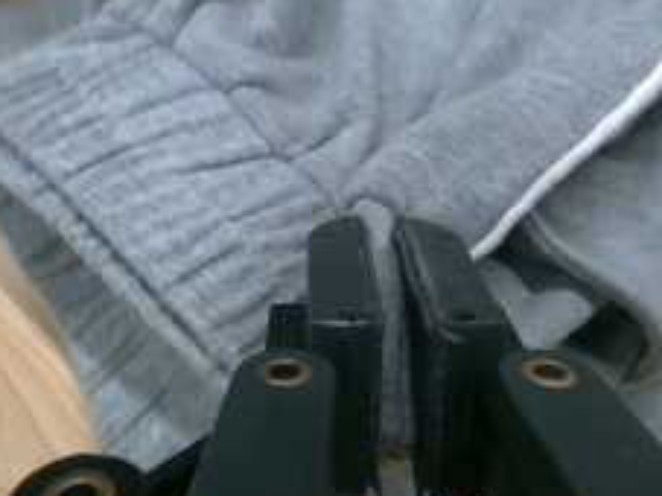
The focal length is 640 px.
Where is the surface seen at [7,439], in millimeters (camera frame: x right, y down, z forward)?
(-78, 46, 152)

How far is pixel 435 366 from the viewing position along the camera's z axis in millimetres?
76

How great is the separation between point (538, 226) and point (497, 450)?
0.167ft

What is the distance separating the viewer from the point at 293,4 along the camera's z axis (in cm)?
15.7

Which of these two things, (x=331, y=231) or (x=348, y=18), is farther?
(x=348, y=18)

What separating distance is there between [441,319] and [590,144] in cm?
5.3

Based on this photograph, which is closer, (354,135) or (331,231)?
(331,231)

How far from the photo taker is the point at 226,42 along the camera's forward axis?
153 millimetres

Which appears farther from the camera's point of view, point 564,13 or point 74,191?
point 564,13

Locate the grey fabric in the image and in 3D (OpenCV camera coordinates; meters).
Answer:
(363, 71), at (0.008, -0.042, 0.149)

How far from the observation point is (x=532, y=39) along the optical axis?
0.470 feet

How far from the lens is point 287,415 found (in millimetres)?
63

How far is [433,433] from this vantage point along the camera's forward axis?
0.078 metres

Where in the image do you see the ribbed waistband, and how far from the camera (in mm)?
[147,205], 115 mm

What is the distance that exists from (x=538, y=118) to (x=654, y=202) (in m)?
0.026

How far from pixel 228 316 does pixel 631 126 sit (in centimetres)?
8.7

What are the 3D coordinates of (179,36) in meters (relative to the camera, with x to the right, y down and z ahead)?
(-0.038, -0.053, 0.155)

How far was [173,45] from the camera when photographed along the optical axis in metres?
0.154

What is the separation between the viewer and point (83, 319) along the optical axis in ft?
0.492
